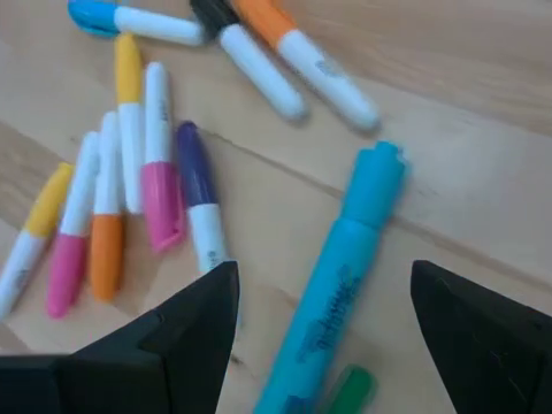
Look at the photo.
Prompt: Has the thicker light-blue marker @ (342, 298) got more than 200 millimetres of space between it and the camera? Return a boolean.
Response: false

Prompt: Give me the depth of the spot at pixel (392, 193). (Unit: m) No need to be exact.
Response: Approximately 0.12 metres.

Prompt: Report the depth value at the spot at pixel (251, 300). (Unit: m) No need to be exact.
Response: Somewhere near 0.15 metres.

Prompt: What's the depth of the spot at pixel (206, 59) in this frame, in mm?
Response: The spot at pixel (206, 59) sits about 173 millimetres away.

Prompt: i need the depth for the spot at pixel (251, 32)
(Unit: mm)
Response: The depth is 163 millimetres.

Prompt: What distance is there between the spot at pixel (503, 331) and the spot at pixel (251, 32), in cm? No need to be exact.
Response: My estimate is 15 centimetres.

